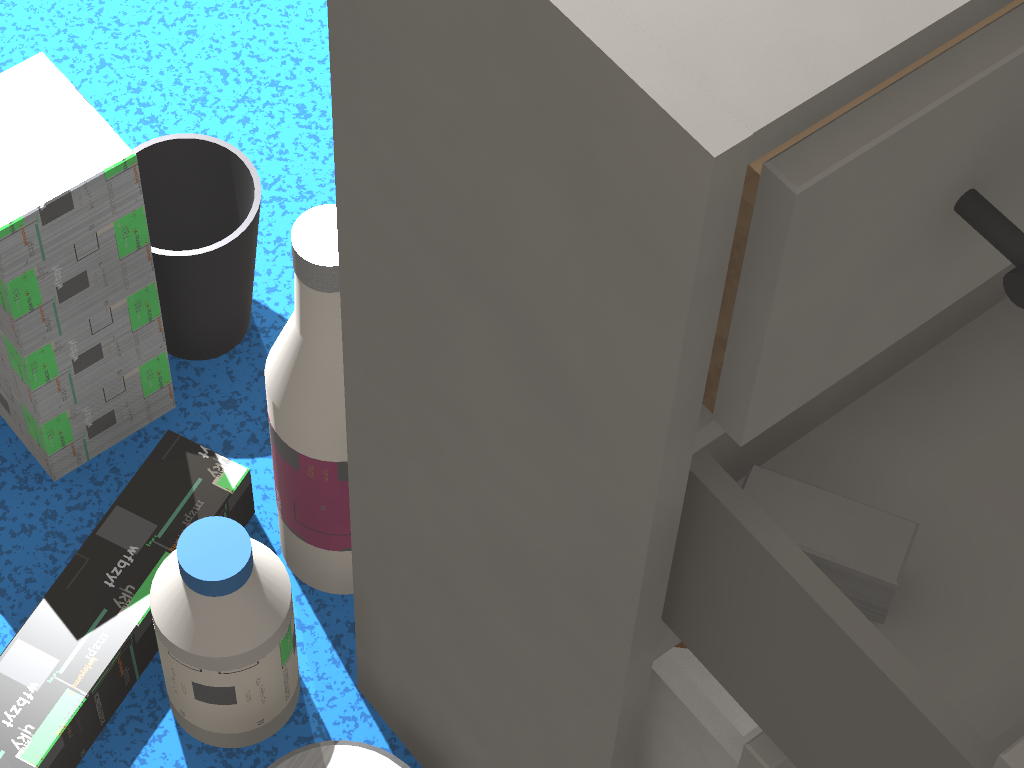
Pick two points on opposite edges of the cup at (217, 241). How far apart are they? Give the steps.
Real size ≈ 5.1 cm
Edges: (152, 253), (257, 235)
Apparent size = √((257 − 152)² + (253 − 235)²) = 107 px
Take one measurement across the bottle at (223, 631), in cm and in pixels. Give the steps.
Real size ≈ 5.7 cm
Edges: (157, 643), (293, 620)
Apparent size = √((293 − 157)² + (643 − 620)²) = 138 px
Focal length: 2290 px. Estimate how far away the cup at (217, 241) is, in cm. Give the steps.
Distance = focal length × real size ÷ apparent size = 2290 × 5.1 ÷ 107 = 109.1 cm
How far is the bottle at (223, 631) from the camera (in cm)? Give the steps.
Distance = focal length × real size ÷ apparent size = 2290 × 5.7 ÷ 138 = 94.6 cm
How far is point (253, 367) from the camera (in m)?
1.12
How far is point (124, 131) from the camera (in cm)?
120.1
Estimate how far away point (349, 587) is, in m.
1.05
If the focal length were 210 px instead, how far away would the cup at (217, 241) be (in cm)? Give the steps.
Distance = focal length × real size ÷ apparent size = 210 × 5.1 ÷ 107 = 10.0 cm
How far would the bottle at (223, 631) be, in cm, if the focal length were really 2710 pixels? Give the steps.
Distance = focal length × real size ÷ apparent size = 2710 × 5.7 ÷ 138 = 111.9 cm
